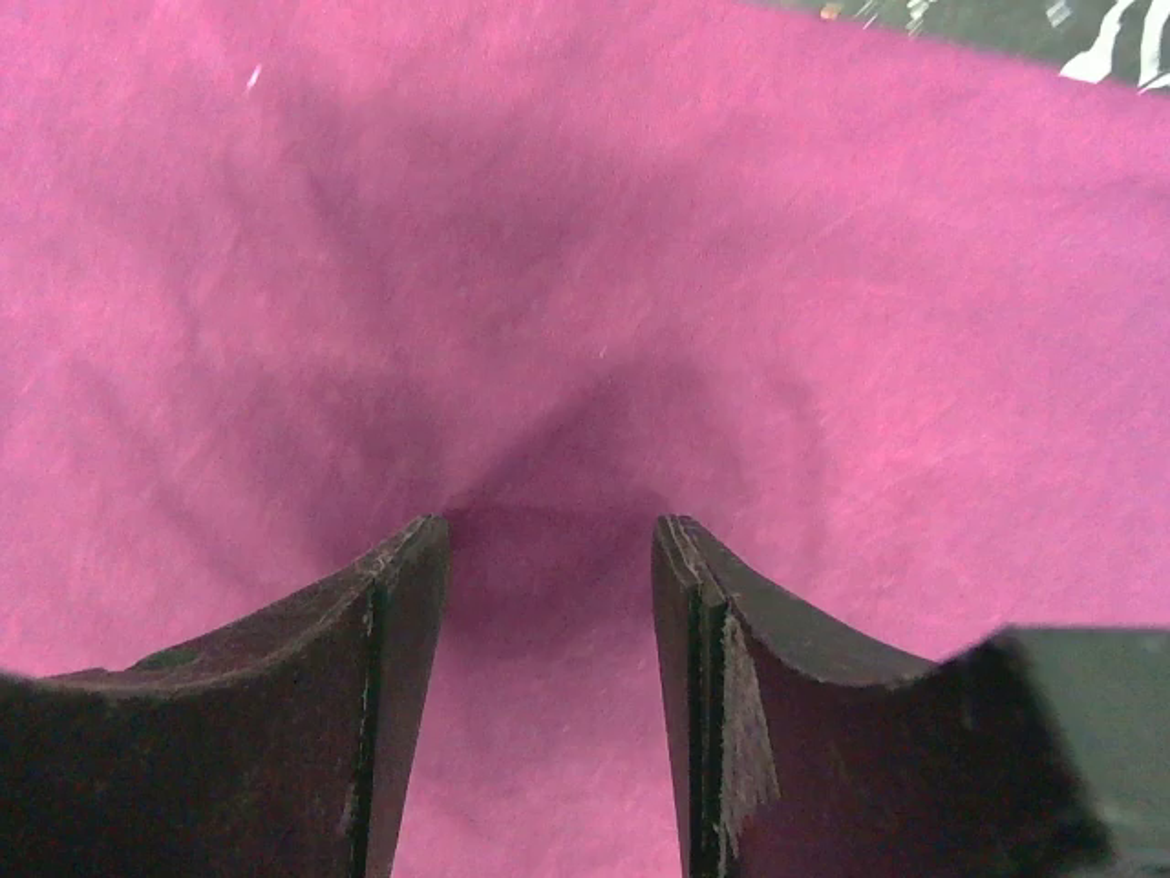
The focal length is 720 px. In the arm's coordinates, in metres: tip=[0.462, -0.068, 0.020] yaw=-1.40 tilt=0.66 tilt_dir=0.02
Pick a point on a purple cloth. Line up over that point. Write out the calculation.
Purple cloth: at (558, 273)
Going straight down, the gripper lands at: (545, 519)
Offset right in the picture: about 0.004 m
Offset up in the picture: about 0.051 m
Picture right, in the arm's axes = (cos(yaw), sin(yaw)) = (cos(-1.40), sin(-1.40)) = (0.170, -0.985)
Picture up, in the arm's axes = (-sin(yaw), cos(yaw)) = (0.985, 0.170)
Move = offset right * picture right + offset up * picture up = 0.004 * (0.170, -0.985) + 0.051 * (0.985, 0.170) = (0.051, 0.005) m
Goal = tip + move = (0.462, -0.068) + (0.051, 0.005) = (0.513, -0.063) m
Length of the move = sqrt(0.051^2 + 0.005^2) = 0.051 m
Already lined up (within 0.02 m)? 0.051 >= 0.02, so no
